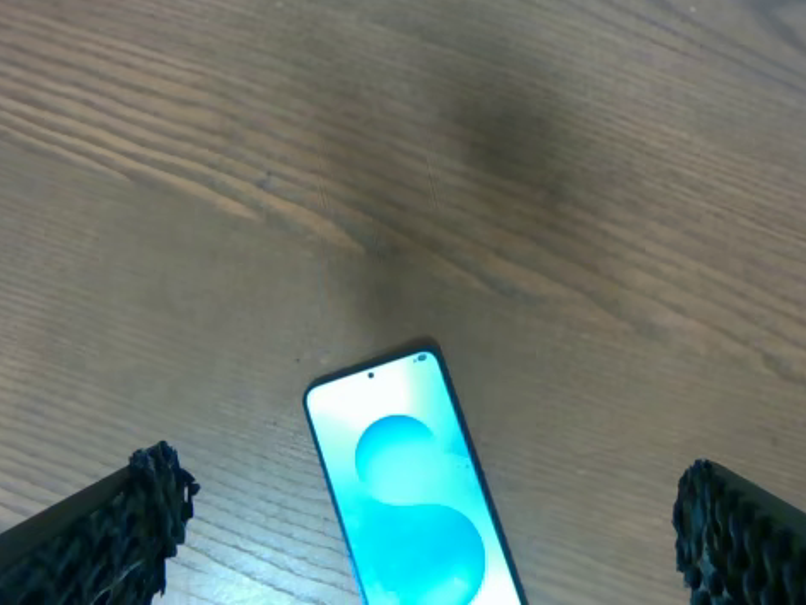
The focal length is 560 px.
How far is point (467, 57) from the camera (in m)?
0.345
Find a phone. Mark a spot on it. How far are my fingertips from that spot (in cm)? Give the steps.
Where the fingertips would meet: pixel (425, 494), depth: about 9.5 cm
Phone: pixel (424, 539), depth: about 27.8 cm
Ahead = object depth - fingertip depth = 27.8 - 9.5 = 18.3 cm
Right of the fingertips: about -0.2 cm
Down from the fingertips: about 8.7 cm
Total distance = sqrt(ahead^2 + right^2 + down^2) = sqrt(18.3^2 + (-0.2)^2 + 8.7^2) = 20.3 cm
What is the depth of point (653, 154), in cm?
34.4
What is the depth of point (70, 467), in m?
0.276
